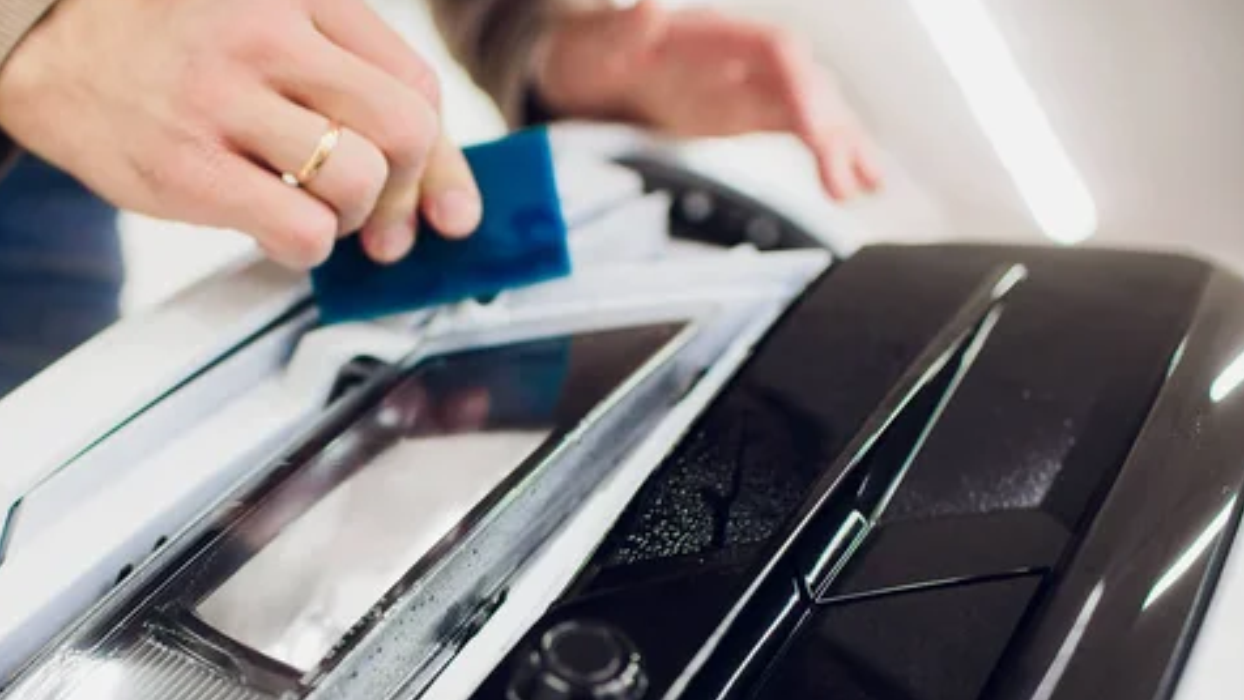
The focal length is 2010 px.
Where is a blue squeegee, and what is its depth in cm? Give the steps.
Location: (463, 262)
Endpoints: (322, 319), (557, 191)
Size in pixels = sqrt((557 - 322)**2 + (319 - 191)**2) = 268 px
Actual size ~ 10.3 cm
Depth = focal length * actual size / size in pixels = 2010 * 10.3 / 268 = 77.2 cm
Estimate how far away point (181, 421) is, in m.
0.729
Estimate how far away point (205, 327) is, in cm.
74.9
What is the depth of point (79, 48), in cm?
72.9
